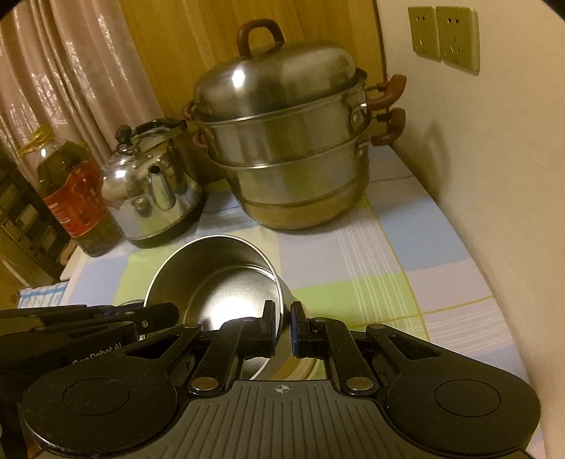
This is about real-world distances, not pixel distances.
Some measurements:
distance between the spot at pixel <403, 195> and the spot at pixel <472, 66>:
278 millimetres
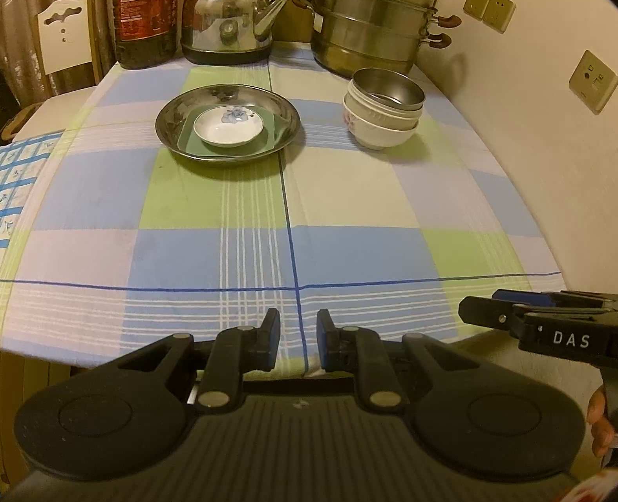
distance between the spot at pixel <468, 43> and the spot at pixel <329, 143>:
523 millimetres
